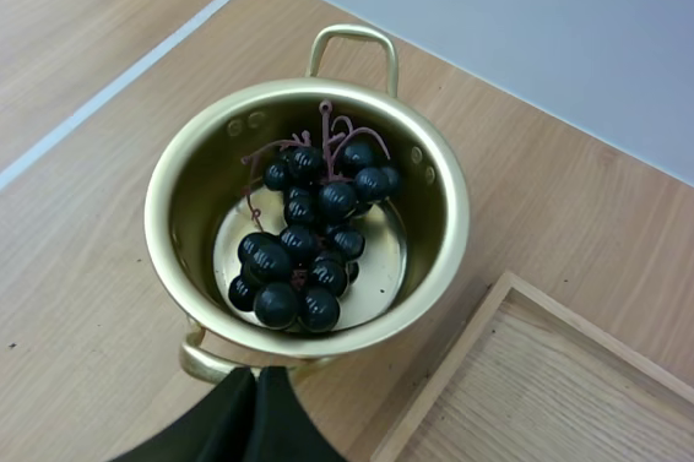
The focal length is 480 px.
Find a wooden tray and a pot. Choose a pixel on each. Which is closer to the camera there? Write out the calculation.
Wooden tray: pixel (547, 436), depth ≈ 25.0 cm
Pot: pixel (199, 217), depth ≈ 28.9 cm
Compare the depths: 25.0 < 28.9
Answer: wooden tray
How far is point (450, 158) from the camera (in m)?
0.251
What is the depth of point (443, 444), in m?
0.250
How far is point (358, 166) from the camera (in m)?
0.277
